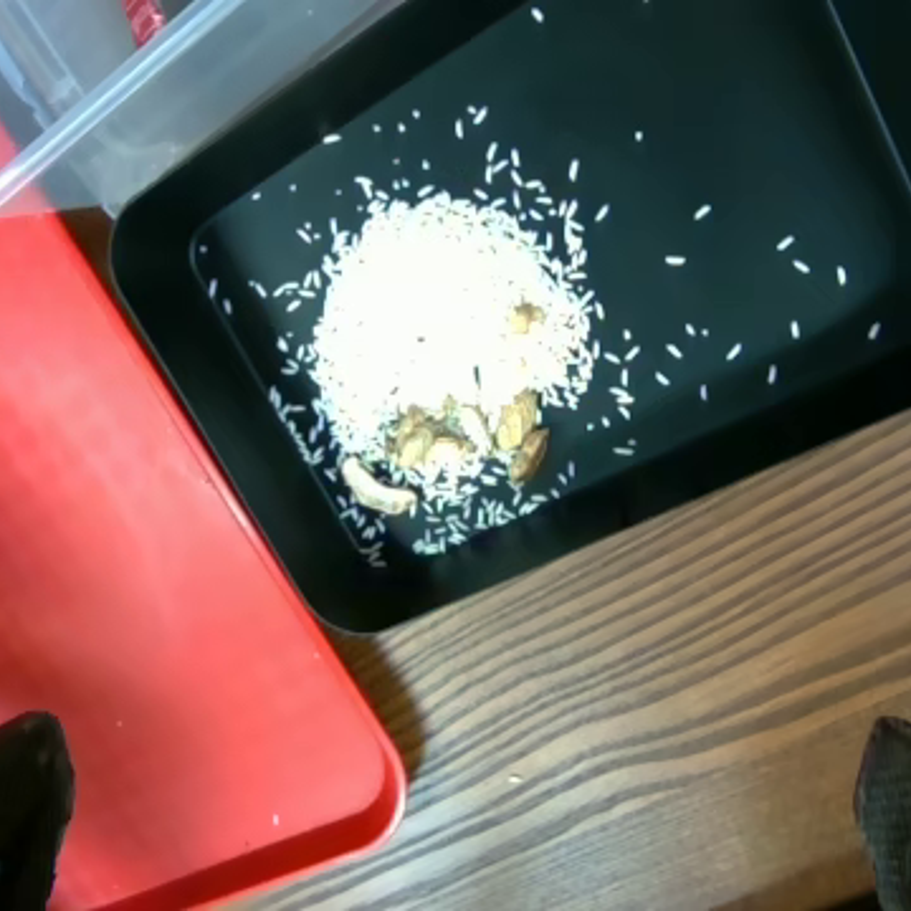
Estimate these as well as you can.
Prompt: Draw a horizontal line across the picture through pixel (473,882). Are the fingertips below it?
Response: no

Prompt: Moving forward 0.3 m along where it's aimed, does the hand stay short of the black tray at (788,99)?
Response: no

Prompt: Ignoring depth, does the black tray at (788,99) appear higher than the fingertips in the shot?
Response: yes

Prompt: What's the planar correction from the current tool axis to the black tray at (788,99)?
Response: 10.6 cm right / 6.5 cm up

